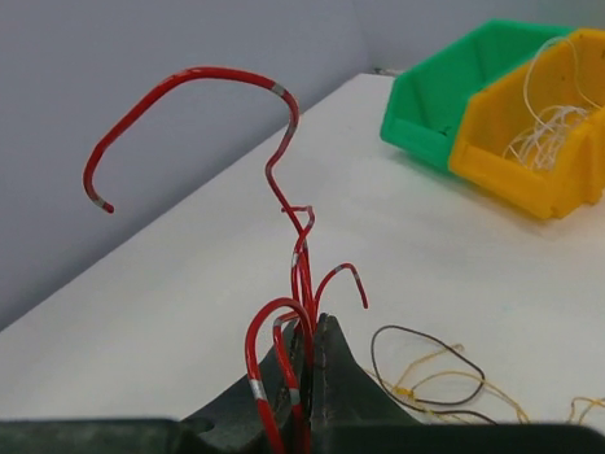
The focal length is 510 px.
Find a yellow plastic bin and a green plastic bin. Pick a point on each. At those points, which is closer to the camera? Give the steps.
Yellow plastic bin: pixel (603, 149), depth ≈ 38.8 cm
Green plastic bin: pixel (429, 96), depth ≈ 56.9 cm
Depths: 38.8 < 56.9
Answer: yellow plastic bin
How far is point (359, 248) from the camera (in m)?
0.488
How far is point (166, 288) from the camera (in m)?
0.556
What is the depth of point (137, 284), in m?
0.582
